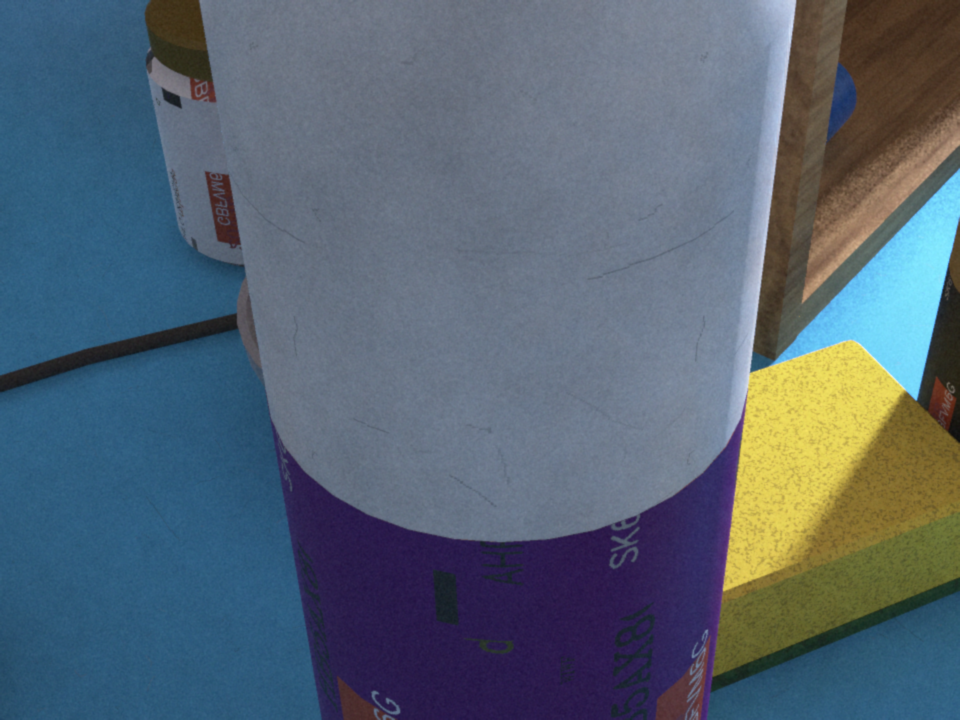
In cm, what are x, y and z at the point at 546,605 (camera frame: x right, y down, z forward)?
(1.1, 4.1, 24.5)

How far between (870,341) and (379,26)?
0.36 meters

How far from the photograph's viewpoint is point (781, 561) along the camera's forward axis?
1.239ft

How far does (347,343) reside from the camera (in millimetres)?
215

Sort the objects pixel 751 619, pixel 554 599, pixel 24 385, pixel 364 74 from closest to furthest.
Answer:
pixel 364 74
pixel 554 599
pixel 751 619
pixel 24 385

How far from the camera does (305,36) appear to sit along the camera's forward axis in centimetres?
18.8

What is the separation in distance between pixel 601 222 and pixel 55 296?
384 mm

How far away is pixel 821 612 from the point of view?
15.50 inches

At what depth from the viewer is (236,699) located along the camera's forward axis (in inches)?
15.72

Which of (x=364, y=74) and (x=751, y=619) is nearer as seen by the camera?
(x=364, y=74)

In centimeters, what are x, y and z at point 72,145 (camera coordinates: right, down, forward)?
(-17.3, -9.1, 61.5)

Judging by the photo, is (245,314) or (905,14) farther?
(905,14)

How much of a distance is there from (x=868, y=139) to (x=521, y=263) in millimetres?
411

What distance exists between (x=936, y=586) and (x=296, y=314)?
0.855 ft

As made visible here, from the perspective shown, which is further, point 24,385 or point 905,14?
point 905,14

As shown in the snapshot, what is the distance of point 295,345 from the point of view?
226 millimetres

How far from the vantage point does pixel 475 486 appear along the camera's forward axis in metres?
0.23

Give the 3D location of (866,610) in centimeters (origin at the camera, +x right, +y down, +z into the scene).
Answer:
(10.7, 7.0, 40.3)

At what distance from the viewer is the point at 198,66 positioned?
19.22 inches

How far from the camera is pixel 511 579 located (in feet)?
0.79

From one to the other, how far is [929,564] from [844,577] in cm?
3.1

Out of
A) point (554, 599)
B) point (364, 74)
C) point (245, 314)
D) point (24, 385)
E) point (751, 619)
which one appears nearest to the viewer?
point (364, 74)

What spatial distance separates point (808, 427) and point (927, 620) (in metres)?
0.06
